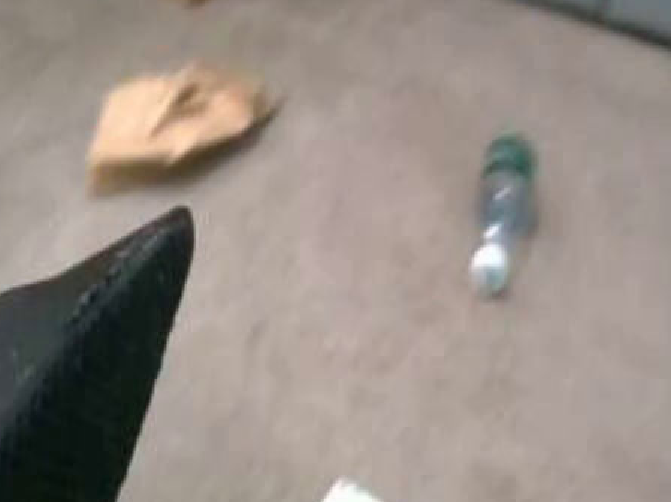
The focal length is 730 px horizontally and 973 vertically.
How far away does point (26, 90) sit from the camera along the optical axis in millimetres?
856

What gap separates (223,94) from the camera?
0.811 m

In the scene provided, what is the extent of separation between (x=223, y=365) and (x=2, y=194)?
0.916 ft

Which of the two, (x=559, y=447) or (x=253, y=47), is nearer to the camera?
(x=559, y=447)

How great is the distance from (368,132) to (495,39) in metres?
0.284

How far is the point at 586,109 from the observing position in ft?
3.029

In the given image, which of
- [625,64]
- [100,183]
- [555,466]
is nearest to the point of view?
[555,466]

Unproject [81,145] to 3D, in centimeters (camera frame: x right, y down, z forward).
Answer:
(-26.2, -8.4, 80.2)

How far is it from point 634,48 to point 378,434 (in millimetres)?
701

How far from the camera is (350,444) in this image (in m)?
0.569

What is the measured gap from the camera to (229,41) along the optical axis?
959mm

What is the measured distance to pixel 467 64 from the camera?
0.967 meters

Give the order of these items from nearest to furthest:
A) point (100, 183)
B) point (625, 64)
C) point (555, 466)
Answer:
point (555, 466) → point (100, 183) → point (625, 64)

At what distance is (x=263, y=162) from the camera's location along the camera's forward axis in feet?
2.618

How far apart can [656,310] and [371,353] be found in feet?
0.950

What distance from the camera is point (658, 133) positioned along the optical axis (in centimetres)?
89.8

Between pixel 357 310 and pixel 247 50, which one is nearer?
pixel 357 310

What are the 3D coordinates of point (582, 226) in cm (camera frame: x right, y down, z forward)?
(26.6, -2.0, 76.3)

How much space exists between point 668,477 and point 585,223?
264 millimetres

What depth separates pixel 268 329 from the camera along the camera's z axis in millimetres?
643

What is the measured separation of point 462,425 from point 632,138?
0.459 meters

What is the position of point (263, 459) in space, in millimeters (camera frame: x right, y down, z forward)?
(-52, 116, 565)

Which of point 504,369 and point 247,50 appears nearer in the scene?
point 504,369
